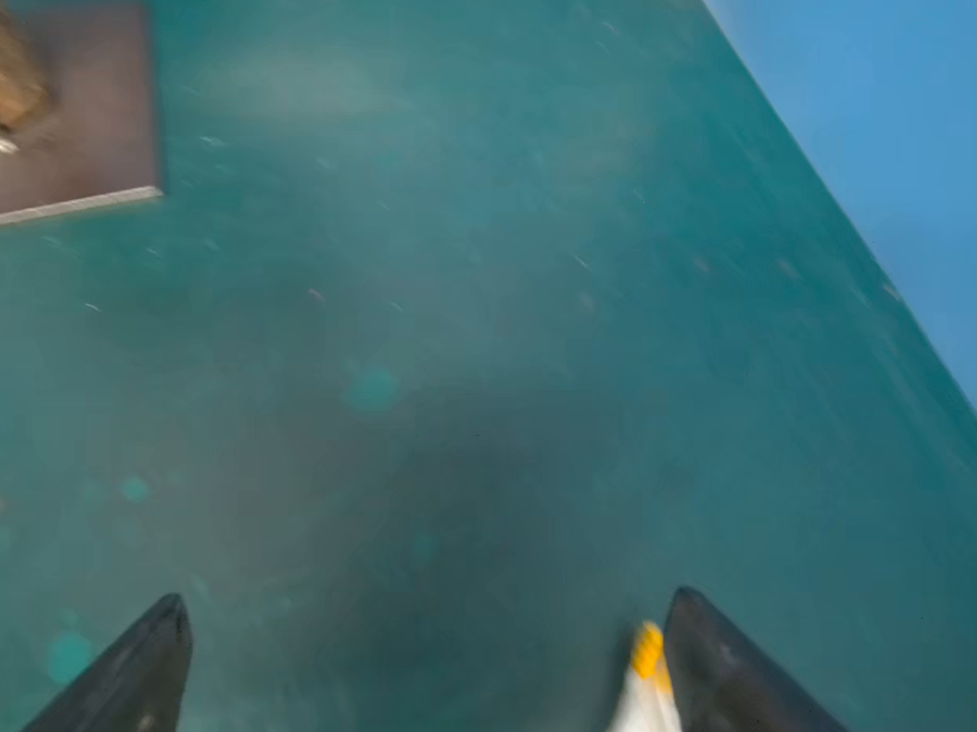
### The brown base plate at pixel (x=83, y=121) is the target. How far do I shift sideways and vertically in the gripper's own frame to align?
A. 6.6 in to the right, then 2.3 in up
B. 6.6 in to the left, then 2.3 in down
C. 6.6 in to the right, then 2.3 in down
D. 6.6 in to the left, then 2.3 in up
D

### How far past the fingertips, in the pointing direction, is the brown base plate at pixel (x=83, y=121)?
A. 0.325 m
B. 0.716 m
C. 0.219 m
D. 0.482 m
C

